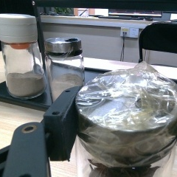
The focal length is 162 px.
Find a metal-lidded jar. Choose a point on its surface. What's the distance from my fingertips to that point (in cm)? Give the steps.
Where the fingertips would meet: pixel (123, 98), depth: about 11.2 cm
Metal-lidded jar: pixel (65, 66), depth: about 26.4 cm
Forward = object depth - fingertip depth = 26.4 - 11.2 = 15.2 cm
Right of the fingertips: about -8.3 cm
Down from the fingertips: about -4.3 cm
Total distance = sqrt(forward^2 + right^2 + down^2) = sqrt(15.2^2 + (-8.3)^2 + (-4.3)^2) = 17.8 cm
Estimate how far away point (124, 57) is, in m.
1.62
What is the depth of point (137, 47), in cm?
154.5
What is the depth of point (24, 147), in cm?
5.6
